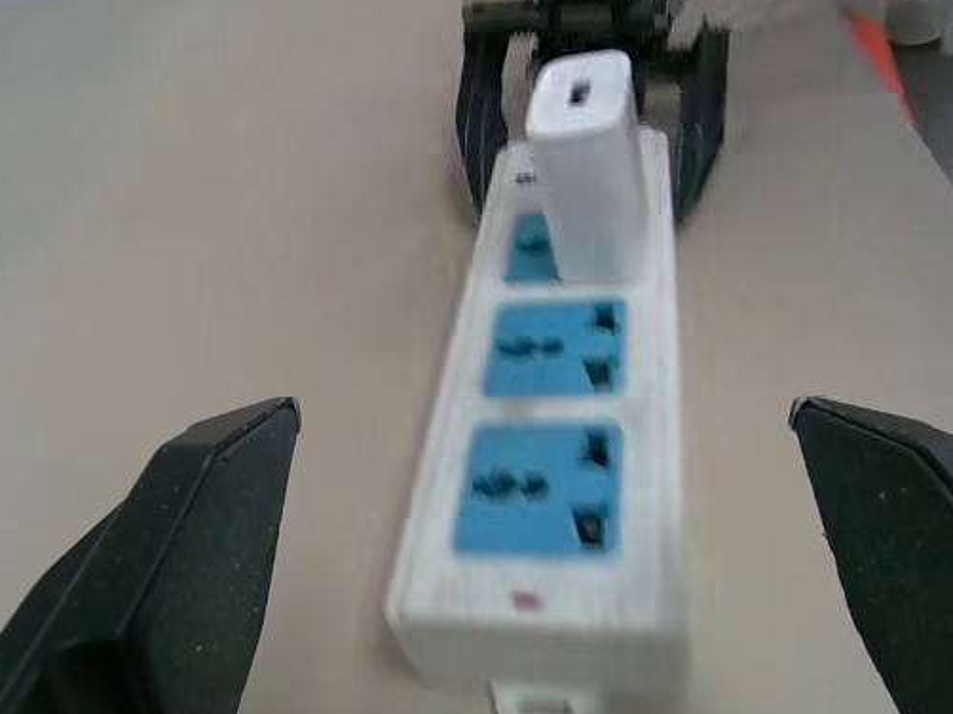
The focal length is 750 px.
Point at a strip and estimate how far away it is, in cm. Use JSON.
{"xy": [557, 479], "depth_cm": 15.7}
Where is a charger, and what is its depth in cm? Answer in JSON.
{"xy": [587, 187], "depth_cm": 17.6}
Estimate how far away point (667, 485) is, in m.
0.151
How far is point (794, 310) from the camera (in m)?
0.221
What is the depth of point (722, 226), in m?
0.254
